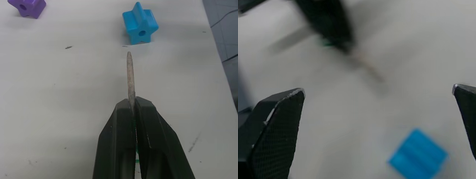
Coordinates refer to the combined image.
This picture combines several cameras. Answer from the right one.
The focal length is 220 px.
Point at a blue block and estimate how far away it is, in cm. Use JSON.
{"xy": [418, 159], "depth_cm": 14.2}
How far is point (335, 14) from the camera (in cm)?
18.8
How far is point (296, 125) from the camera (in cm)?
9.1
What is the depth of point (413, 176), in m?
0.137
